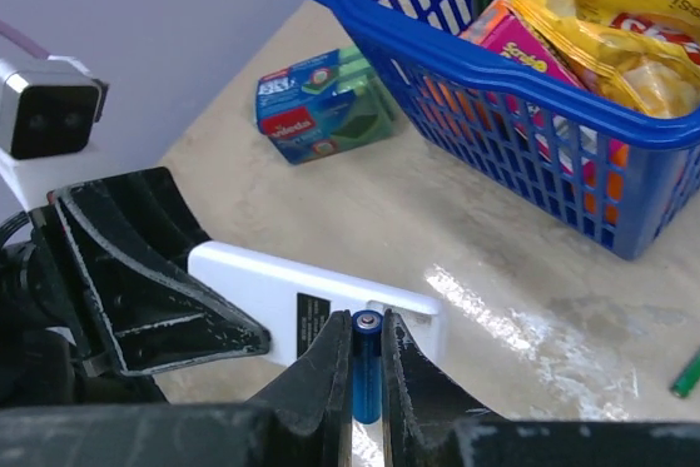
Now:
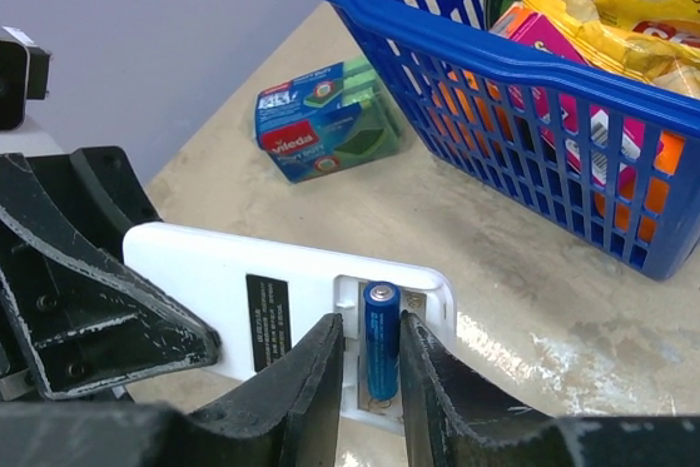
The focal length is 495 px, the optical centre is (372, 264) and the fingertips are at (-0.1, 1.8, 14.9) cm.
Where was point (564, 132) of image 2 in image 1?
[533, 126]
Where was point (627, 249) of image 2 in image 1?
[598, 231]
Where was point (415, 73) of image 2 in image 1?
[402, 66]
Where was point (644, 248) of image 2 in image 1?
[611, 231]
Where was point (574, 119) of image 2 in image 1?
[540, 116]
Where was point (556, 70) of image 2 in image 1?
[518, 79]
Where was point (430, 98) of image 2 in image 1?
[417, 89]
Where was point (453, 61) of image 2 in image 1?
[428, 68]
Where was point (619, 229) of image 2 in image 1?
[588, 213]
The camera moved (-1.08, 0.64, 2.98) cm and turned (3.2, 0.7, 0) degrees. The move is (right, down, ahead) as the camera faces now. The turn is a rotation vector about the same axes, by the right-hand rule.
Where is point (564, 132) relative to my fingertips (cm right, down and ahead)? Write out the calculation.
In image 1: (533, 126)
Lens distortion: small
With the camera's turn undone = (533, 126) rotated by (-3.2, -0.7, 0) degrees = (524, 156)
Disparity in x = 524 - 564 = -40 px
Pixels from centre = 524 - 372 = 152 px
Depth = (focal length * move right - pixels from centre * move ahead) / disparity = (495 * (-1.08) - 152 * 2.98) / (-40) = (-534.6 - 452.96) / (-40) = -987.56 / (-40) = 24.7 cm
Right of the camera = (x - centre x) * depth / focal length = (564 - 372) * 24.7 / 495 = 9.6 cm
Down from the camera = (y - centre y) * depth / focal length = (132 - 264) * 24.7 / 495 = -6.6 cm
From the fingertips = (right, down, depth) - fingertips = (9.6, -6.6, 24.7) - (-0.1, 1.8, 14.9) = (9.7, -8.4, 9.8) cm
Is that point where the fingertips would close? no
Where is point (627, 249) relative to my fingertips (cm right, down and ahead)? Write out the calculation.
In image 1: (598, 231)
Lens distortion: small
With the camera's turn undone = (598, 231) rotated by (-3.2, -0.7, 0) degrees = (590, 259)
Disparity in x = 590 - 627 = -37 px
Pixels from centre = 590 - 372 = 218 px
Depth = (focal length * move right - pixels from centre * move ahead) / disparity = (495 * (-1.08) - 218 * 2.98) / (-37) = (-534.6 - 649.64) / (-37) = -1184.24 / (-37) = 32.0 cm
Right of the camera ≈ 16.7 cm
Down from the camera ≈ -0.9 cm
From the fingertips = (right, down, depth) - fingertips = (16.7, -0.9, 32.0) - (-0.1, 1.8, 14.9) = (16.8, -2.7, 17.1) cm
Is that point where the fingertips would close? no
